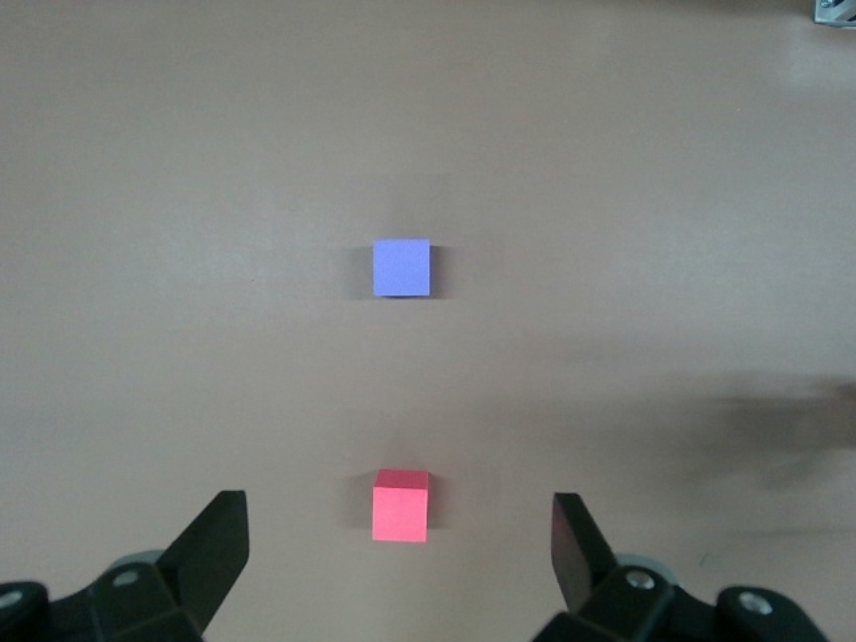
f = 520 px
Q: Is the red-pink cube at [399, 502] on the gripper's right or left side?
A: Left.
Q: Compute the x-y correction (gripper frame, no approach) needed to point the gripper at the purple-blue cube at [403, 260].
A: The gripper should go 22 mm left and 99 mm up.
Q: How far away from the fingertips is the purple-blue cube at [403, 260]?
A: 418 mm.
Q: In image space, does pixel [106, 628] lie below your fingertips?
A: Yes.
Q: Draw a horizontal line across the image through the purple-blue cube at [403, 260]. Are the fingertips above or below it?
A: The fingertips appear below the purple-blue cube at [403, 260] in the image.
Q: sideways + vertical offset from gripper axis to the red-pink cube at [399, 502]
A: Aligning the claw with the red-pink cube at [399, 502] in the gripper's frame takes 27 mm left and 171 mm down.
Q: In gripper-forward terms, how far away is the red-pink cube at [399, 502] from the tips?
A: I'd say 403 mm.
